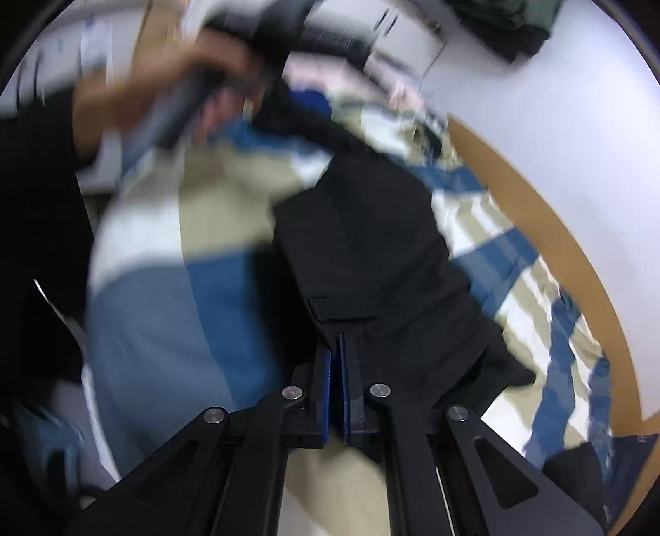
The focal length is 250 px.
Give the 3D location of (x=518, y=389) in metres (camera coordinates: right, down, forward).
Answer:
(0.230, 0.139, 0.226)

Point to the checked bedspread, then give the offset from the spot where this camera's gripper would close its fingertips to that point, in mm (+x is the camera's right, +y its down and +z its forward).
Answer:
(173, 230), offset (-114, -69, 25)

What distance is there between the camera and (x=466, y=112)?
0.96 meters

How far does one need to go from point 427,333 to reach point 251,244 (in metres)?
0.15

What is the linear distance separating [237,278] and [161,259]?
0.176 feet

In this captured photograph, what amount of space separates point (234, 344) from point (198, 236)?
0.278ft

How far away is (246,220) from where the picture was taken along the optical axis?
0.20m

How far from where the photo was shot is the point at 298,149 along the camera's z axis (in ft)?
1.10

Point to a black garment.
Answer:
(371, 247)

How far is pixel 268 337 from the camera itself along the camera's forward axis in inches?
5.61

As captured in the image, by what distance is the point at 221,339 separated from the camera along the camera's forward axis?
5.02 inches

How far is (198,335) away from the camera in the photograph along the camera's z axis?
0.12 m

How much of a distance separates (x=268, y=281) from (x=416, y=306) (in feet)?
0.37

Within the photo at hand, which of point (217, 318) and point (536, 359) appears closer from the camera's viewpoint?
point (217, 318)

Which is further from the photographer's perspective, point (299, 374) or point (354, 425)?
point (299, 374)

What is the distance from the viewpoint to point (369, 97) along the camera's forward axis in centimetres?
64.5

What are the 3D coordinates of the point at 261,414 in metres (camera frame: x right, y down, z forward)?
(-0.021, 0.041, 0.066)

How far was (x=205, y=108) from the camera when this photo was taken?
137mm

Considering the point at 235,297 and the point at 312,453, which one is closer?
the point at 312,453
